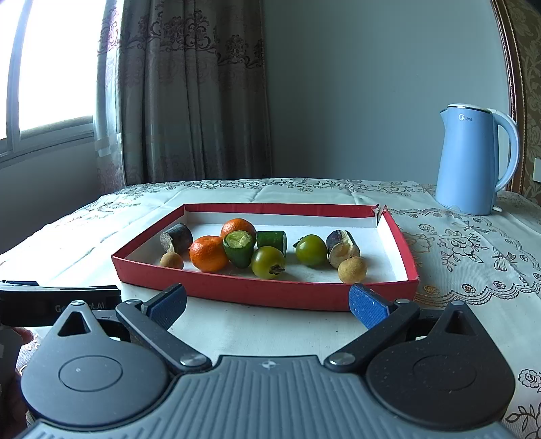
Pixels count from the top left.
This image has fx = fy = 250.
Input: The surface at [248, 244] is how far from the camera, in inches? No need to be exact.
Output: ~10 in
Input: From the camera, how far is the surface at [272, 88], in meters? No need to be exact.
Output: ~1.26 m
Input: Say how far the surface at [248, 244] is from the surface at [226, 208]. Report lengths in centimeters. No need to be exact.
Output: ~16 cm
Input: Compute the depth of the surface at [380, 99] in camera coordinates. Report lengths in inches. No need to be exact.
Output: ~38 in
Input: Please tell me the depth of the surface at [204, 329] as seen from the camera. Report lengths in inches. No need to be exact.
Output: ~8 in
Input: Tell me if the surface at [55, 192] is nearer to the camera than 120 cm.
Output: Yes
